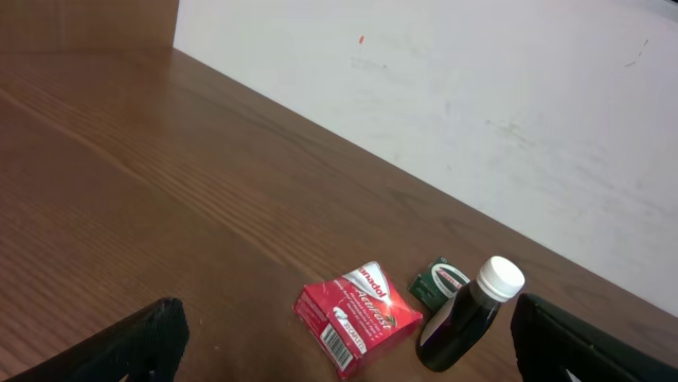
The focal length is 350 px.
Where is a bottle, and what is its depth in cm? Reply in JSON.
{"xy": [460, 323], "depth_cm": 27.4}
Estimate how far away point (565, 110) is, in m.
0.503
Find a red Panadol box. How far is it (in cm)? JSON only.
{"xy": [352, 308], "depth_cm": 27.2}
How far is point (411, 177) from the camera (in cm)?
61.9
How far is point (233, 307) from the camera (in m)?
0.276
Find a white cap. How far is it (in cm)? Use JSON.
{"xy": [500, 279], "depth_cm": 25.6}
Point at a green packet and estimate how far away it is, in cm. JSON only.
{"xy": [436, 284], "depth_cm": 35.7}
